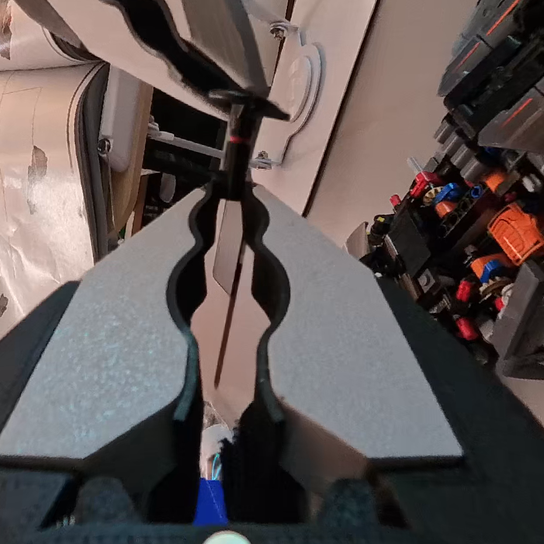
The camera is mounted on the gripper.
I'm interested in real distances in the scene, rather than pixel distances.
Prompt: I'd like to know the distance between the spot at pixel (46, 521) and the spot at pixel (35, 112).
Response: They're about 35.0 cm apart.

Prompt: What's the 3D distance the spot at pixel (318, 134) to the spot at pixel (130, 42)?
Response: I get 28.4 cm.

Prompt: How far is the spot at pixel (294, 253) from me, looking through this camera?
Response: Roughly 10.3 cm.

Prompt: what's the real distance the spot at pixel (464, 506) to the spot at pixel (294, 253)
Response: 5.6 cm

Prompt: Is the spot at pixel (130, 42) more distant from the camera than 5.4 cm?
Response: yes

